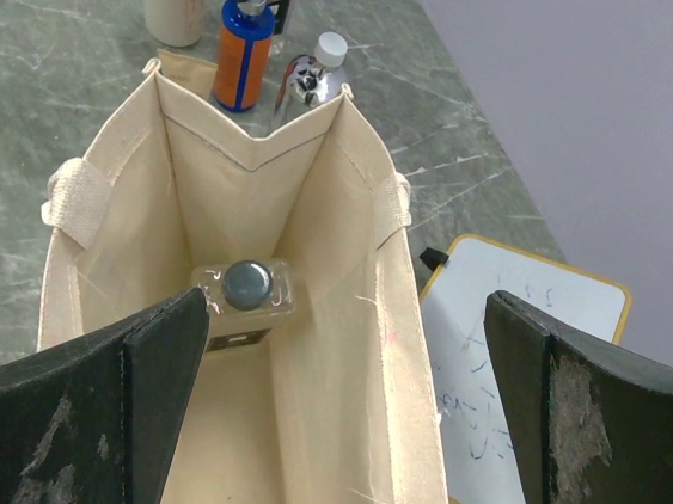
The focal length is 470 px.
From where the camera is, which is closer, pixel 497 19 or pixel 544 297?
pixel 544 297

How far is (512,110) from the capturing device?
690 mm

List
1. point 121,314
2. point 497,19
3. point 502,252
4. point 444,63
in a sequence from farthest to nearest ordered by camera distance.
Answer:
point 444,63 > point 497,19 > point 502,252 > point 121,314

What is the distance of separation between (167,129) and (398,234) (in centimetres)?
15.3

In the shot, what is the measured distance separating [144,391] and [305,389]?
323mm

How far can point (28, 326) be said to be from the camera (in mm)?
450

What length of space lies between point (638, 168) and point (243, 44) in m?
0.48

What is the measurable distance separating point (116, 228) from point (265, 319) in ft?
0.44

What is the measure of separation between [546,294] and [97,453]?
51.7cm

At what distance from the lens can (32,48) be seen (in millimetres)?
550

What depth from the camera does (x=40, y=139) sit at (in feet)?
1.69

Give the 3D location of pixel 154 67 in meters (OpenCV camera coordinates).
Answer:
(-0.102, -0.104, 0.266)

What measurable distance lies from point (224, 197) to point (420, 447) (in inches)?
7.79

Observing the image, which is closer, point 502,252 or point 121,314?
point 121,314

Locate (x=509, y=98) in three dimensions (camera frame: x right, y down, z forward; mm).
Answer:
(261, -232, 688)

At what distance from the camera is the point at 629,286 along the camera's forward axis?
60.3 centimetres

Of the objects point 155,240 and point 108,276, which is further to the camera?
point 155,240

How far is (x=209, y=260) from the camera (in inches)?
16.19

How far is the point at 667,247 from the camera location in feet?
1.79

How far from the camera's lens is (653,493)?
0.222ft

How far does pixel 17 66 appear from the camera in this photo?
0.54m

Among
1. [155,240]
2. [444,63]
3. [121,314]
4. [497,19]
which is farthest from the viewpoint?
[444,63]

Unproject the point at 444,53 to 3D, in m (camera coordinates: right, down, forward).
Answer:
(0.178, -0.329, 0.758)
